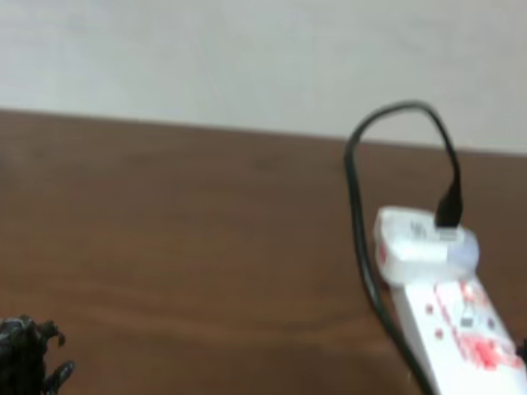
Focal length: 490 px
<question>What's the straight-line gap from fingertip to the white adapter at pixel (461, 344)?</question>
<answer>10.1 inches</answer>
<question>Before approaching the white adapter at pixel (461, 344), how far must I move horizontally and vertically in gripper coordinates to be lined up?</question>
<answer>right by 4.6 inches, then down by 6.0 inches</answer>
